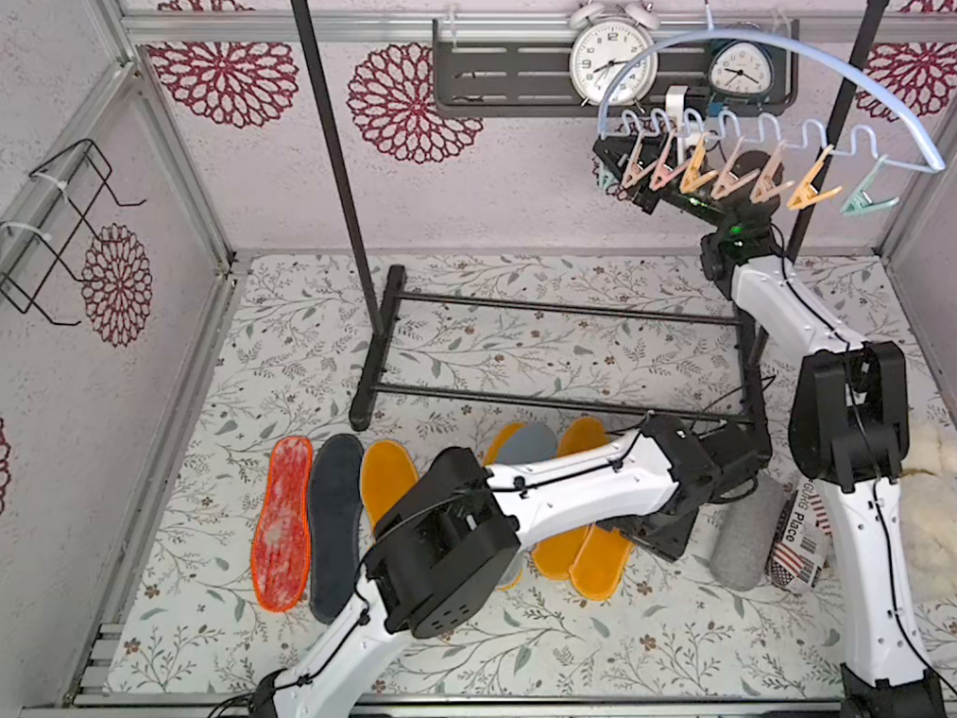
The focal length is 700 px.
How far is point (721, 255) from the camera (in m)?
0.829
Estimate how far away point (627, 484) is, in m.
0.599
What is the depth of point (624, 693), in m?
0.801
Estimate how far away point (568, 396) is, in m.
1.048
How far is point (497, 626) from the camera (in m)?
0.843
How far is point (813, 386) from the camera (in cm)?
64.1
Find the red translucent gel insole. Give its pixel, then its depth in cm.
(282, 538), 90.2 cm
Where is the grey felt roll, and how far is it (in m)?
(743, 530), 0.883 m
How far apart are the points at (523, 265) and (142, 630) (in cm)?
75.5
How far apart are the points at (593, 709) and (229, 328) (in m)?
0.785
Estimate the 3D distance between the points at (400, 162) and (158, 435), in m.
0.560
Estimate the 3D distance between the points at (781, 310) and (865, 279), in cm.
57.4
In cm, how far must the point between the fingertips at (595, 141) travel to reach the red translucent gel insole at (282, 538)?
64.1
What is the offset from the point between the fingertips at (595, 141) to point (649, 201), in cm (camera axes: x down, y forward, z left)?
8.0, -2.6, -6.2
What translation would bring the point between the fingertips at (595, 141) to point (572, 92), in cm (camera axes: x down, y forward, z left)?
-8.3, 6.8, 2.5
